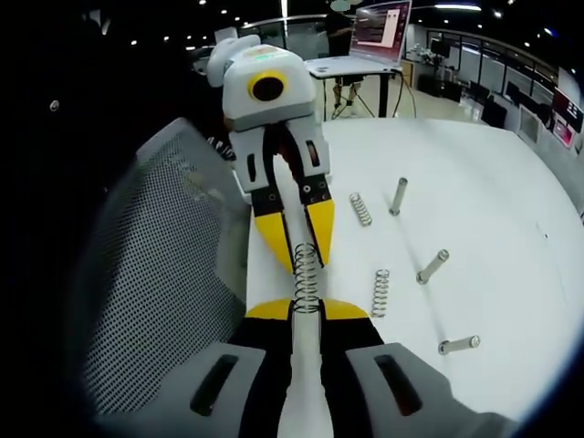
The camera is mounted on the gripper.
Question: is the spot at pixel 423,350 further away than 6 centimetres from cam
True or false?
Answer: true

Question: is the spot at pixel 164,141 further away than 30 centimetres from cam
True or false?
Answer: false

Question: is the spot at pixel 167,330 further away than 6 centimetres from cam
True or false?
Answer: true

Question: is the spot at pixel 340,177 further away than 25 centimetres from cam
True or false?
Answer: true

